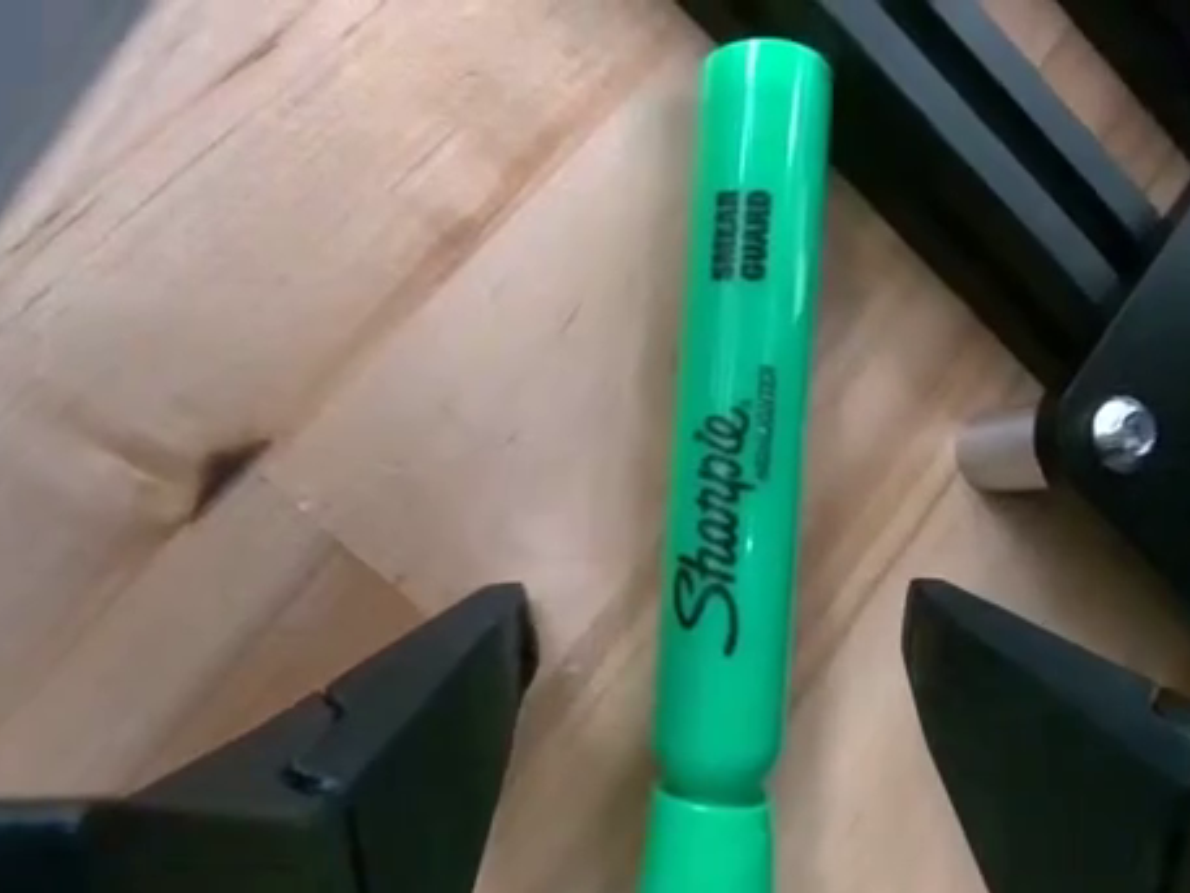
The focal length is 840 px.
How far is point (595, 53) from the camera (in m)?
0.104
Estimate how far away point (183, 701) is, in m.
0.088
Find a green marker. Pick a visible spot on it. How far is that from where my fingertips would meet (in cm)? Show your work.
Where the fingertips would meet: pixel (722, 612), depth ≈ 10.9 cm
Green marker: pixel (761, 165), depth ≈ 9.1 cm
Ahead = object depth − fingertip depth = 9.1 − 10.9 = -1.8 cm
Right of the fingertips ≈ 0.2 cm
Down from the fingertips ≈ -5.1 cm
Straight-line distance = √(ahead² + right² + down²) = √((-1.8)² + 0.2² + (-5.1)²) = 5.4 cm
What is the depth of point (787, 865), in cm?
10.7
